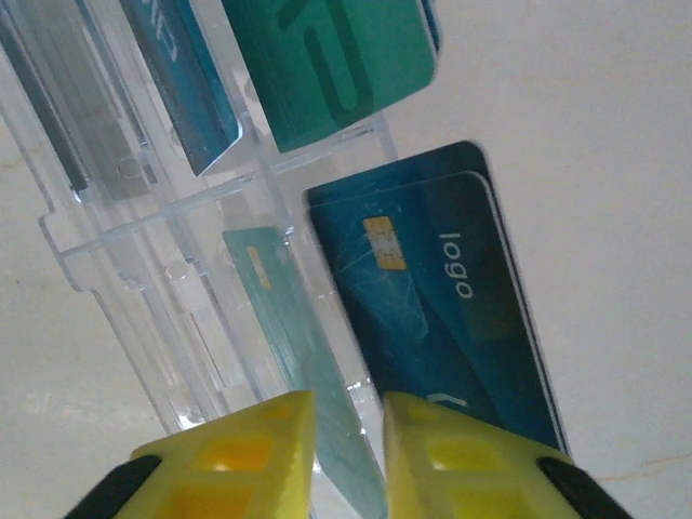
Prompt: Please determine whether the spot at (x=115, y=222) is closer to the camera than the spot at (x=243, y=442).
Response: No

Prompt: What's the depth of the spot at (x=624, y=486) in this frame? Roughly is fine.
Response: 0.22 meters

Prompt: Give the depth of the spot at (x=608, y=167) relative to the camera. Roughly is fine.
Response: 0.19 meters

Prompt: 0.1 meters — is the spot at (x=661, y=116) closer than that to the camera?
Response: No

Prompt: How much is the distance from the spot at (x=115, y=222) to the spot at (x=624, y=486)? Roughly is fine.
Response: 0.27 meters

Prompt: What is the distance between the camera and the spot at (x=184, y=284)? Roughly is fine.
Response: 0.17 meters

